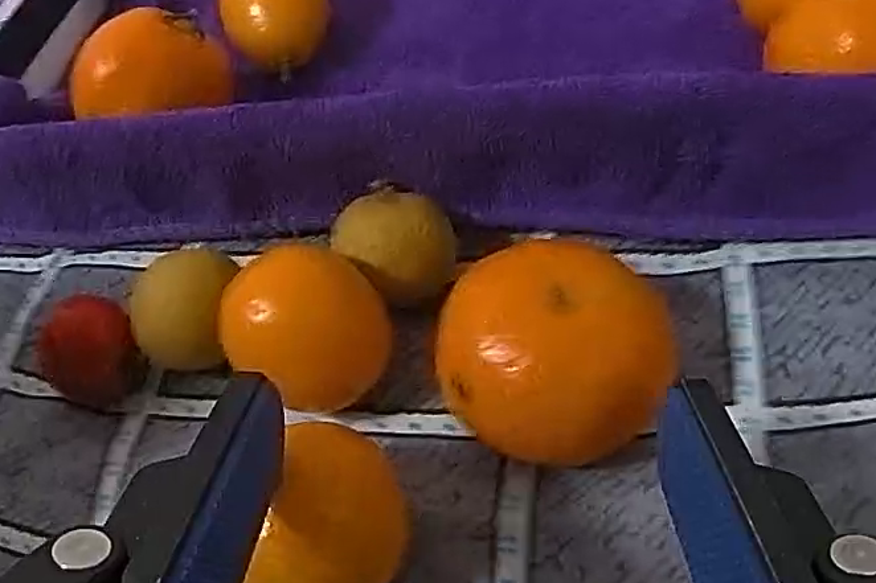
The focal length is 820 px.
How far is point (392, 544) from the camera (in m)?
0.120
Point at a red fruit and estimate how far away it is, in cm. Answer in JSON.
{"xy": [91, 357], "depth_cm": 15.7}
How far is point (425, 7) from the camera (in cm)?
24.0
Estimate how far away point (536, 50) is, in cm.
21.7
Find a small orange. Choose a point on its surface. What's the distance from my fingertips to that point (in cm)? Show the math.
Where the fingertips would meet: at (478, 411), depth ~ 12.9 cm
Small orange: at (305, 321), depth ~ 14.4 cm
Ahead = object depth - fingertip depth = 14.4 - 12.9 = 1.5 cm
Right of the fingertips ~ -3.1 cm
Down from the fingertips ~ -1.2 cm
Distance = sqrt(ahead**2 + right**2 + down**2) = sqrt(1.5**2 + (-3.1)**2 + (-1.2)**2) = 3.6 cm
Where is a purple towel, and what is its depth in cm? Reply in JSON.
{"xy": [539, 53], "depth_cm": 21.5}
